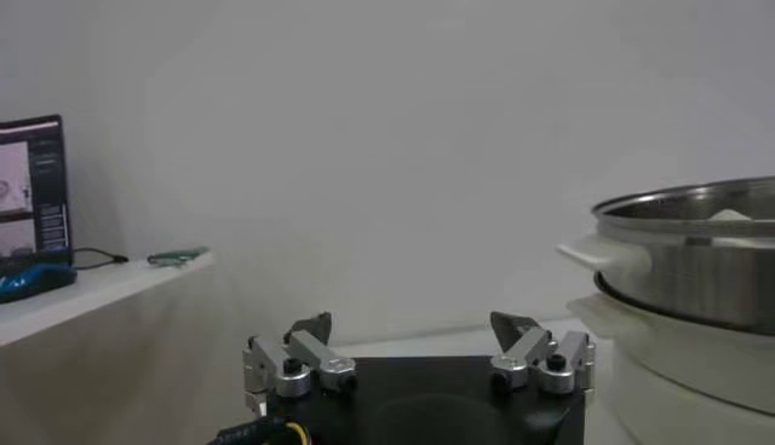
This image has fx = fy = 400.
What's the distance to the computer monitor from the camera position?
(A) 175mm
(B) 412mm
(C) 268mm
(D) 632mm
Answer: D
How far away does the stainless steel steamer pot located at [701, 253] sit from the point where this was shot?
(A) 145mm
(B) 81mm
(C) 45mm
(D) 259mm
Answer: D
